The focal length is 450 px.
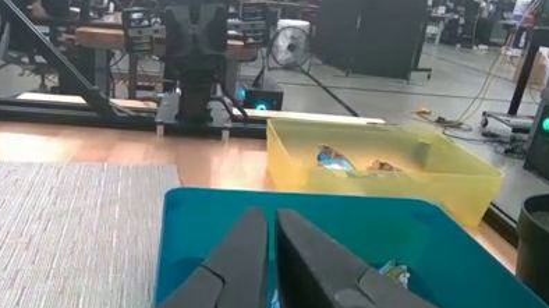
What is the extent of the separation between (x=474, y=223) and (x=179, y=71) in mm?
463

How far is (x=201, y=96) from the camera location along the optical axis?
0.734 m

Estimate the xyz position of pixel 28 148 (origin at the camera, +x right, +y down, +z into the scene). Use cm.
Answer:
(-34.8, -0.8, 60.5)

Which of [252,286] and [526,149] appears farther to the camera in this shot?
[526,149]

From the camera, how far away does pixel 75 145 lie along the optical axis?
63.2 cm

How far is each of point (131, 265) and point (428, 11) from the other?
4.757m

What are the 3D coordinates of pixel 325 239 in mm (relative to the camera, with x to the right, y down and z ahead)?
(9, 16, 85)

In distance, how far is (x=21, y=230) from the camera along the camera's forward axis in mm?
410

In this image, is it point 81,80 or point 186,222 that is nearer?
point 186,222

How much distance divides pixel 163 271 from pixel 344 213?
0.172m

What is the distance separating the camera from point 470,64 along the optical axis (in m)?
4.683

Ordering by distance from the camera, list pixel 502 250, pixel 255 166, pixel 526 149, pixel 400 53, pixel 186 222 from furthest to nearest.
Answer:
pixel 400 53 → pixel 526 149 → pixel 255 166 → pixel 502 250 → pixel 186 222

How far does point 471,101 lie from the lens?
14.380ft

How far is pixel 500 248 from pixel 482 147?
3.440 metres

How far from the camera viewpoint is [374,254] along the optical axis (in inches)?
17.45

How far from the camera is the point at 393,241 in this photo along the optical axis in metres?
0.444

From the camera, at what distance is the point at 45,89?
78.2 centimetres

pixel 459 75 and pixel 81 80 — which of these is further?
pixel 459 75

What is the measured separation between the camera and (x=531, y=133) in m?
3.536

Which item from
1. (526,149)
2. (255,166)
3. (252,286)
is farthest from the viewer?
(526,149)

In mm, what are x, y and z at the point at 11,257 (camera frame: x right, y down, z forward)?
(-230, 90, 372)

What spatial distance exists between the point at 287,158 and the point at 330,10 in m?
4.336

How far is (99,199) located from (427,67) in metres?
4.746
